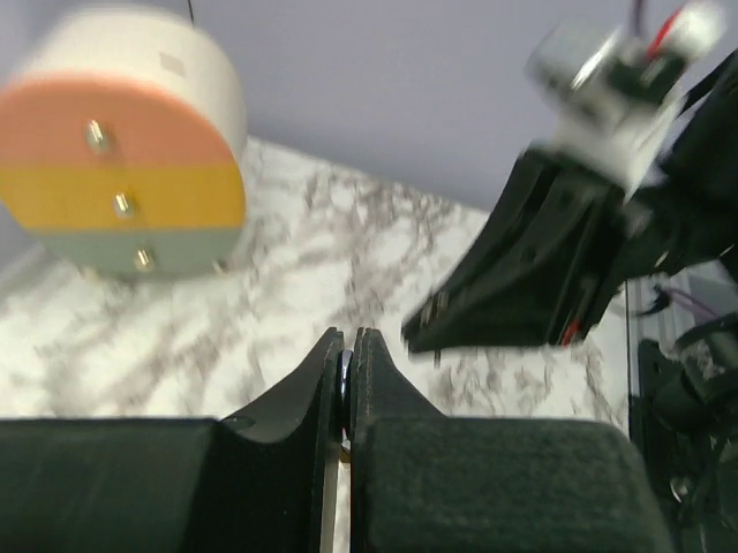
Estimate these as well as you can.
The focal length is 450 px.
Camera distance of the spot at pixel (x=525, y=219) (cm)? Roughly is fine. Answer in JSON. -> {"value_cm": 24}
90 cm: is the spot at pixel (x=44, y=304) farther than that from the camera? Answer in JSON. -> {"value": false}
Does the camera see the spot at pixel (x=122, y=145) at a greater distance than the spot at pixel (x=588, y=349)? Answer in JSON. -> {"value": false}
